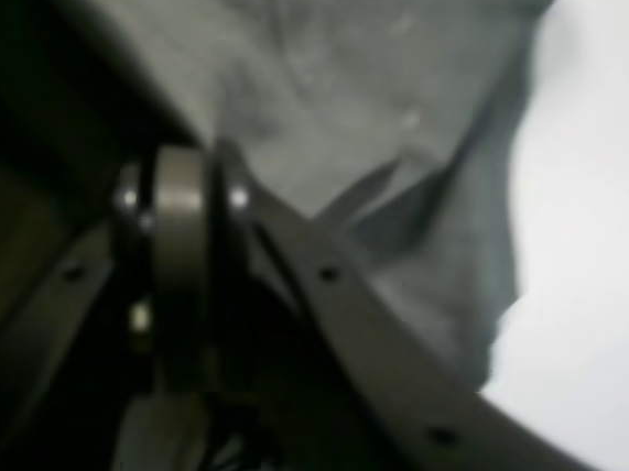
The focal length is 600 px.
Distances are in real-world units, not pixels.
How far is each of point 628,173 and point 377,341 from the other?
0.25 metres

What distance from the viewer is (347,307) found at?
0.08m

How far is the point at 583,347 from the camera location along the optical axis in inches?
10.51

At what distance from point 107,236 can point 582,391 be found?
0.753 ft

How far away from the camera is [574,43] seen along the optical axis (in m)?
0.28

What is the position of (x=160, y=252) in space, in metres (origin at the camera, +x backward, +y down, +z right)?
(-0.091, 0.003, -0.024)

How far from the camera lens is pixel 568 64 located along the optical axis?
279mm

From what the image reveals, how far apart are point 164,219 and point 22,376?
0.121 ft

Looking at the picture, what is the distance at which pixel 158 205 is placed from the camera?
9.2 cm

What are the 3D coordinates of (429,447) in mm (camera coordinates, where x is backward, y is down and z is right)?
(-59, 19, 10)

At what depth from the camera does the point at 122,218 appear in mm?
90

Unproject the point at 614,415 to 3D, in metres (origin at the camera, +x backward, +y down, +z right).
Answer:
(-0.271, 0.072, 0.116)

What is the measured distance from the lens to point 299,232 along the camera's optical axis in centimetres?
9.3

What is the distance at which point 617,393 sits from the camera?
0.27 m

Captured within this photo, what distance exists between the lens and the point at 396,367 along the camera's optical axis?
0.225 ft

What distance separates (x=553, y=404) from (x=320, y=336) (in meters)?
0.21
